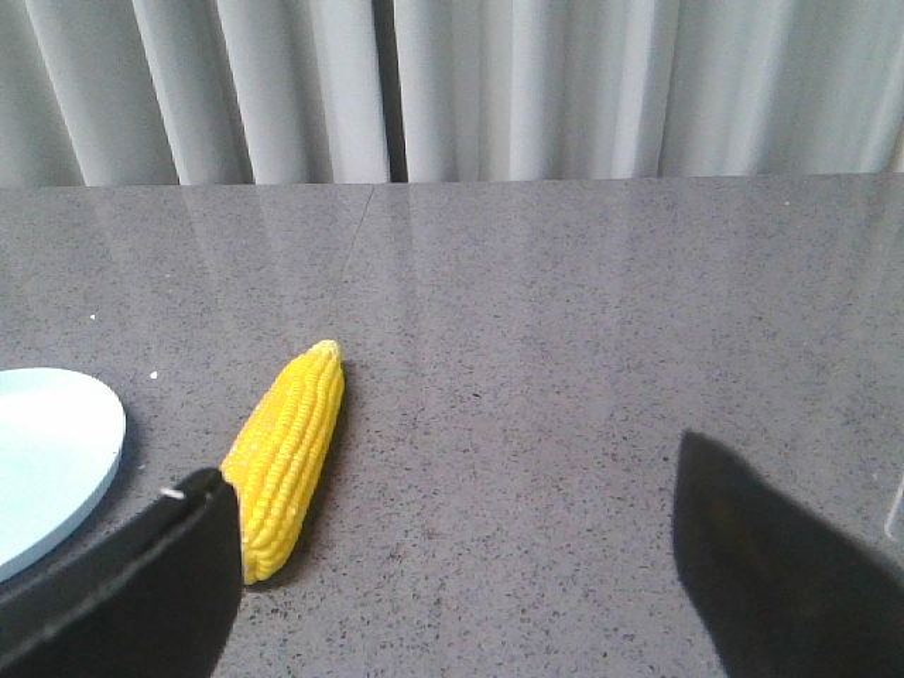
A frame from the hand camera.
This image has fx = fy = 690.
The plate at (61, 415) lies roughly 16.7in from the fingertips.
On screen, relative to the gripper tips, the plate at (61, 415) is higher.
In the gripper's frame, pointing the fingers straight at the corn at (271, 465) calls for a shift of 3.8in to the left and 4.9in down.
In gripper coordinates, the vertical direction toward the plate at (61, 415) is down.
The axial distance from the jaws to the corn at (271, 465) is 8.4in.
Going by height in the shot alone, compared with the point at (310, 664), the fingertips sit higher.
